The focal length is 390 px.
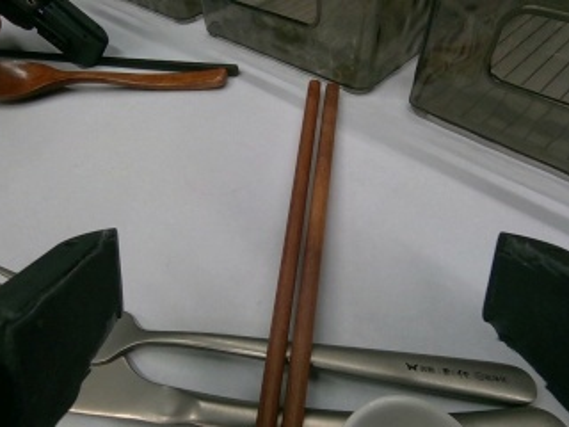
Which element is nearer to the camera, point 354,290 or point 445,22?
point 354,290

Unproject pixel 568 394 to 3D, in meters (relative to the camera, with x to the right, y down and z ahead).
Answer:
(0.049, 0.031, 0.070)

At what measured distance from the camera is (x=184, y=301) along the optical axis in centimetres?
14.7

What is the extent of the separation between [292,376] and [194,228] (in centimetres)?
7.9

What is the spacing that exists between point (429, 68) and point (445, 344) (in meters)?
0.131

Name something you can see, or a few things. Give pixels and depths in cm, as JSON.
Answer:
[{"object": "spoon", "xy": [64, 80], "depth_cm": 24.7}, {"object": "black stick", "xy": [153, 63], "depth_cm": 26.6}, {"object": "metal fork", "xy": [242, 342], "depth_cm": 13.1}, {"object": "knife", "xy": [171, 404], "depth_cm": 11.7}]

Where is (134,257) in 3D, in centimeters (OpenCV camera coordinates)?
(-6.4, 1.9, 16.2)

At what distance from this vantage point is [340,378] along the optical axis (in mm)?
127

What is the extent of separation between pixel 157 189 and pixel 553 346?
165 mm

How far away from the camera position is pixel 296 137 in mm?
207

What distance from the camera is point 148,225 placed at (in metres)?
0.173

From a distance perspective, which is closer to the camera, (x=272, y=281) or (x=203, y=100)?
(x=272, y=281)

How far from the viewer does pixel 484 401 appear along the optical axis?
0.120 metres

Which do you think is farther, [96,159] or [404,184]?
[96,159]

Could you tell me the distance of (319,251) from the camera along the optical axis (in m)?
0.151

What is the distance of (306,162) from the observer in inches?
7.38

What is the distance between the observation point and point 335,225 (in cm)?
16.8

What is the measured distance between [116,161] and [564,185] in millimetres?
216
